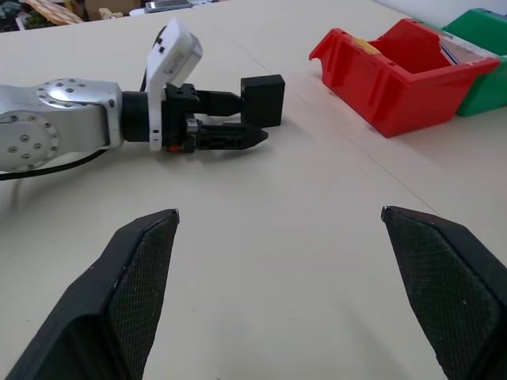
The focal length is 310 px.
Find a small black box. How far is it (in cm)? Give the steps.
Location: (261, 91)
Edges: (243, 102), (283, 100)
Size in pixels = sqrt((283 - 243)^2 + (102 - 100)^2) = 40 px
Real size ≈ 4.7 cm
Distance = focal length * real size / size in pixels = 310 * 4.7 / 40 = 36.4 cm
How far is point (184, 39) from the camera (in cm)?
25.1
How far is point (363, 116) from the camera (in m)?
0.389
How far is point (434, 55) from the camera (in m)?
0.406
